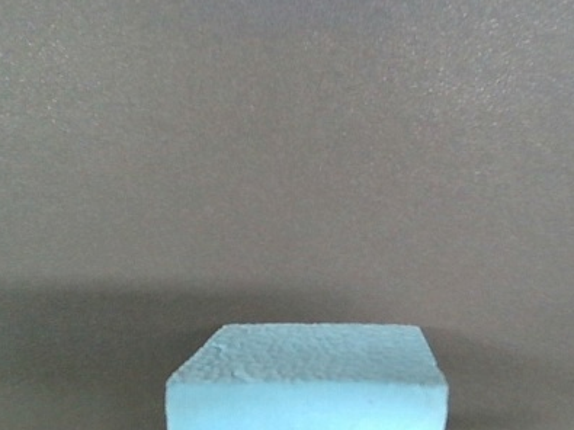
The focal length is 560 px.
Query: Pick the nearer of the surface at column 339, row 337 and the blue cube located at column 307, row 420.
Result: The blue cube located at column 307, row 420
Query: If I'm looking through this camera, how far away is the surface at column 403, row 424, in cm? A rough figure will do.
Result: Approximately 12 centimeters
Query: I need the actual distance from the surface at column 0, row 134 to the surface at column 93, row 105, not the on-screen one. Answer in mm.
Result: Approximately 31 millimeters
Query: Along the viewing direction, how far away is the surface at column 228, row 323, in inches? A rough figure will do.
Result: Approximately 7 inches
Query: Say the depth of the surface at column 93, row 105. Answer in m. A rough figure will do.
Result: Approximately 0.19 meters
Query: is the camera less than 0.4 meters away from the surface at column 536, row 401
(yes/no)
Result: Yes
